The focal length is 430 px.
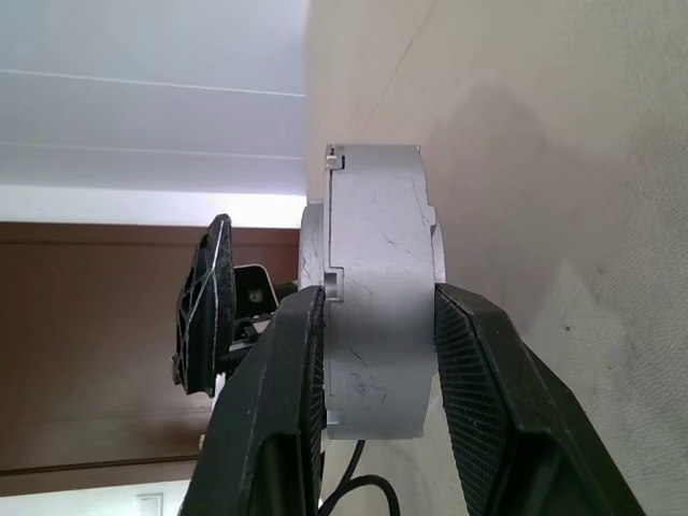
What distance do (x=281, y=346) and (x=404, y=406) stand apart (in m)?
0.047

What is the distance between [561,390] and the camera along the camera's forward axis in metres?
0.064

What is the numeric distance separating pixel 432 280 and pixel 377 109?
273mm

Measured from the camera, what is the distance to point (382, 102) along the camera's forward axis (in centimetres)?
32.7

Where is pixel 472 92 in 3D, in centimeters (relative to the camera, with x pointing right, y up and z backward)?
(5.9, 7.4, -18.6)

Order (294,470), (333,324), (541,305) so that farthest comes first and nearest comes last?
1. (541,305)
2. (333,324)
3. (294,470)

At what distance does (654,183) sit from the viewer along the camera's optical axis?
0.100 m

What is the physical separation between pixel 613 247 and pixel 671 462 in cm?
5.1

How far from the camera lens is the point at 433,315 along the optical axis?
0.096 metres

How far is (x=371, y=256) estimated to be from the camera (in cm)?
9.7

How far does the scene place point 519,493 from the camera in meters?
0.062

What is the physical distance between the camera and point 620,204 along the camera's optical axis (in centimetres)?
10.8

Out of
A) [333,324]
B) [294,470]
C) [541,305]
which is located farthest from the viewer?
[541,305]

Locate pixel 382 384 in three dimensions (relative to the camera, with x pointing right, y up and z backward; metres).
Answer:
(0.010, -0.030, -0.101)

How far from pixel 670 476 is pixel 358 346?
75 mm

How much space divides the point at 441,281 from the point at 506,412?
0.042 meters

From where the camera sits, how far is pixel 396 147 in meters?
0.121

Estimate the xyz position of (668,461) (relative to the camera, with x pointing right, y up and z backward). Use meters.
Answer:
(0.074, -0.046, -0.094)

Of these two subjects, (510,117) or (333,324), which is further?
(510,117)

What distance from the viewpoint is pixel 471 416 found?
0.242 ft

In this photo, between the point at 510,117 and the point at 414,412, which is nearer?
the point at 414,412
